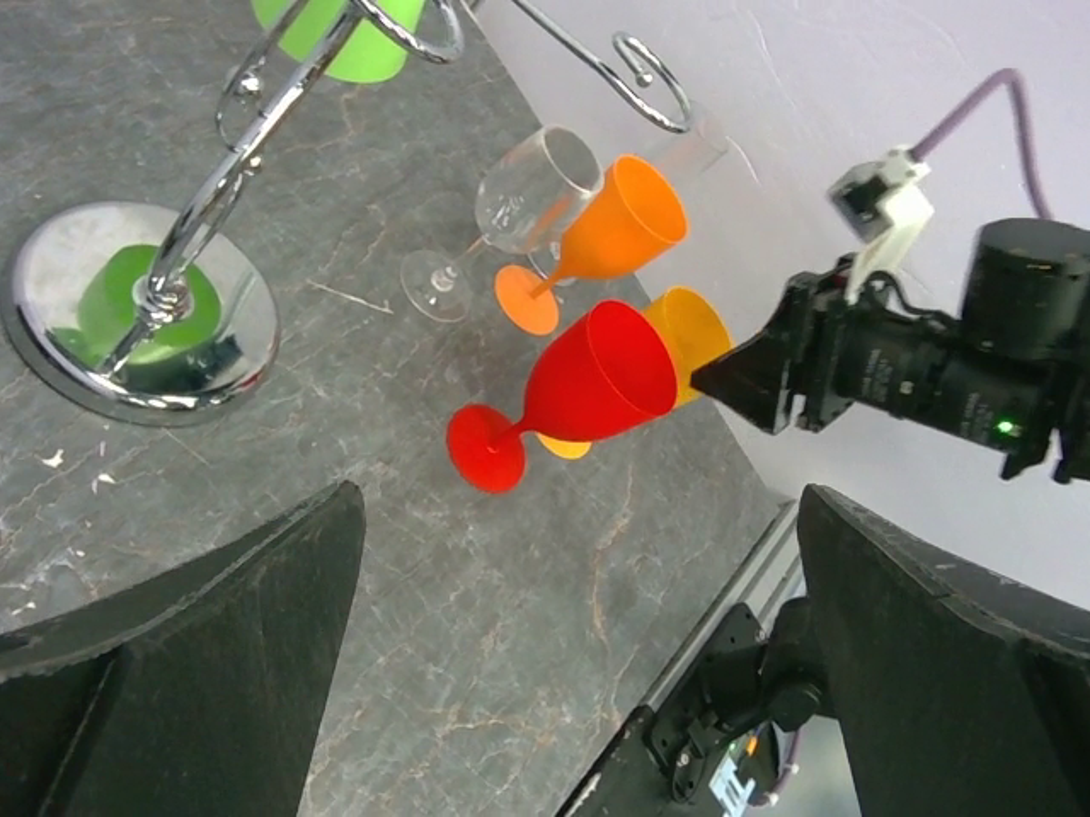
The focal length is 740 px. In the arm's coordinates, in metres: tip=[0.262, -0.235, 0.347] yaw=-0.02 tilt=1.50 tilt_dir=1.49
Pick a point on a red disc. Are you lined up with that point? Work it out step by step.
Red disc: pixel (484, 443)
Going straight down, the gripper lands at: (152, 743)
Error right in the picture ~ 0.171 m
Error up in the picture ~ 0.240 m
Picture right, in the arm's axes = (cos(yaw), sin(yaw)) = (cos(-0.02), sin(-0.02)) = (1.000, -0.020)
Picture up, in the arm's axes = (-sin(yaw), cos(yaw)) = (0.020, 1.000)
Move = error right * picture right + error up * picture up = 0.171 * (1.000, -0.020) + 0.240 * (0.020, 1.000) = (0.176, 0.237) m
Target = tip + move = (0.262, -0.235) + (0.176, 0.237) = (0.438, 0.002) m
Distance to move = sqrt(0.176**2 + 0.237**2) = 0.295 m
Lined up (within 0.02 m)? 0.295 >= 0.02, so no
